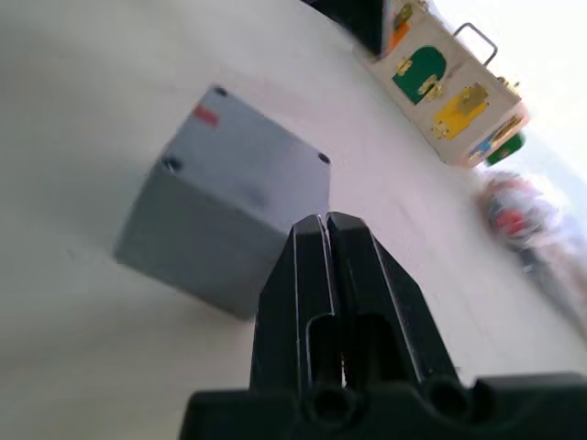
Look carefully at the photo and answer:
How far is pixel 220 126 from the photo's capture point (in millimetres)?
141

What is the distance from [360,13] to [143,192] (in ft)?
0.36

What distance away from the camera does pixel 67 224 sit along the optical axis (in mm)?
130

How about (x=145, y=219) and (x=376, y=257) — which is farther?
(x=145, y=219)

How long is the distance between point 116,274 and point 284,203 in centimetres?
6.6

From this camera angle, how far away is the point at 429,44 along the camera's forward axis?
518 mm

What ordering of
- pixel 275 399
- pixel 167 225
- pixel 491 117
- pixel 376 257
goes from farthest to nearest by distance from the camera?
pixel 491 117 > pixel 167 225 > pixel 376 257 > pixel 275 399

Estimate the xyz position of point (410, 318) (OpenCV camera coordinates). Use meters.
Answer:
(0.021, 0.018, 0.064)

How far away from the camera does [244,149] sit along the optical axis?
139 mm

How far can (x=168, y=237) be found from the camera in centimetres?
12.8

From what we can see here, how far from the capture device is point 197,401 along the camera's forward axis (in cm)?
5.2

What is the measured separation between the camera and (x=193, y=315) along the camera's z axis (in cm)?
13.7

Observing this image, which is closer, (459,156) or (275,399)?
(275,399)

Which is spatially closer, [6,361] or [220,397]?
[220,397]

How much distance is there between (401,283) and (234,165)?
3.15 inches

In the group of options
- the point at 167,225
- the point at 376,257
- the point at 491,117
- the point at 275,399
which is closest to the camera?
the point at 275,399

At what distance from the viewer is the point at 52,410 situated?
0.10 metres

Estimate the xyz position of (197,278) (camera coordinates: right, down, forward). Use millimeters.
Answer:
(-38, 23, 138)

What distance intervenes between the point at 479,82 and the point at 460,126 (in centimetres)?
6.2

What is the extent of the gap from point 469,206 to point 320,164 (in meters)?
0.37

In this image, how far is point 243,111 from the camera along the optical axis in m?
0.16

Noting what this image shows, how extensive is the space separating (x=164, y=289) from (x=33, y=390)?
1.92 inches

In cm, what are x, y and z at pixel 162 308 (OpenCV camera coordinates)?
(-4.9, 3.3, 13.1)
